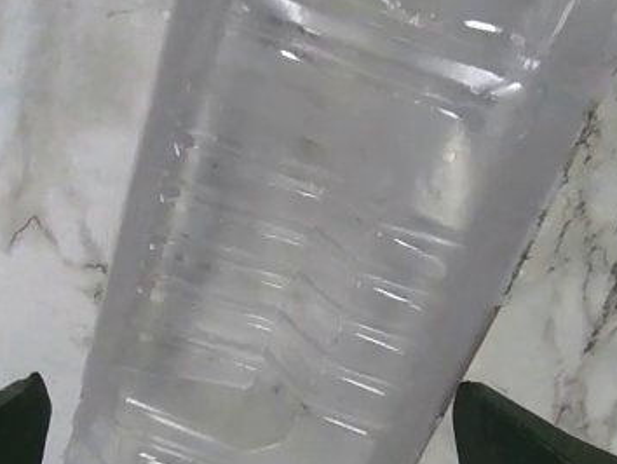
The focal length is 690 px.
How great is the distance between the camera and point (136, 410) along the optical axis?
24.3cm

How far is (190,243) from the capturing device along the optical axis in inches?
8.72

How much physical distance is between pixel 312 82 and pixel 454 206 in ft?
0.18

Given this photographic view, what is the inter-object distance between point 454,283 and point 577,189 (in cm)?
4.5

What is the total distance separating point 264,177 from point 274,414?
84mm

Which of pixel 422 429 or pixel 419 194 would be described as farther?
pixel 422 429

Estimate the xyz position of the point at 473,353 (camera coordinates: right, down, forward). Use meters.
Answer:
(0.054, 0.040, 0.221)

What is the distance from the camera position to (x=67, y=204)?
8.75 inches

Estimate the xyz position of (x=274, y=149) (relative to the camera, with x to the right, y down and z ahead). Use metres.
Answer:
(-0.010, -0.024, 0.210)

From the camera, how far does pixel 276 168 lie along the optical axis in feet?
0.69

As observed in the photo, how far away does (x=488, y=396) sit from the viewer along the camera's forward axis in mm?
131

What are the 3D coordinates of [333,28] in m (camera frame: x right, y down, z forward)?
(0.007, -0.056, 0.198)

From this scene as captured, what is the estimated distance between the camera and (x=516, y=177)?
204mm

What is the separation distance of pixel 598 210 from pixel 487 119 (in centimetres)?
4.3

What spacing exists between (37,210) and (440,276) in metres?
0.13

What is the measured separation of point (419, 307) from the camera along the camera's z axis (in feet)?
0.72

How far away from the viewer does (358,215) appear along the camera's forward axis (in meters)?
0.21

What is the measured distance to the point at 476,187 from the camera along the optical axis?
0.676ft

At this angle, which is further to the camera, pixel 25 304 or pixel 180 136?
pixel 25 304
